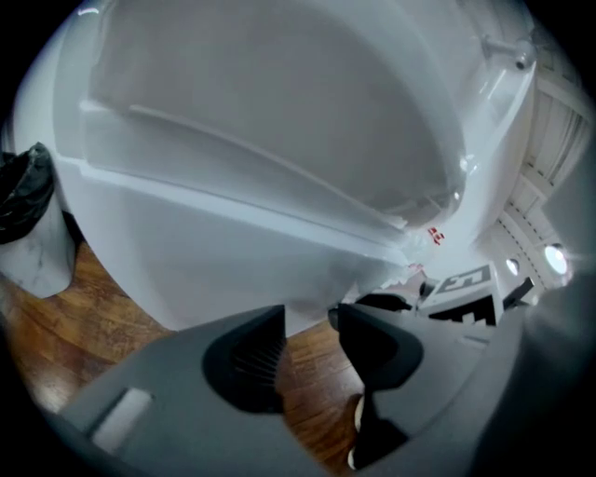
The point at (370, 321) closer than 2 inches to the lens? (yes/no) no
Relative to the camera, is the point at (304, 349) nearer than the point at (250, 323)? (yes/no) no
What's the z-distance of the point at (295, 364) from the camera, in inches? 12.1 inches
Is the point at (406, 252) further back in the scene than the point at (320, 328)? (yes/no) yes
How far back from the lens is the point at (235, 252), in inches? 3.0 inches
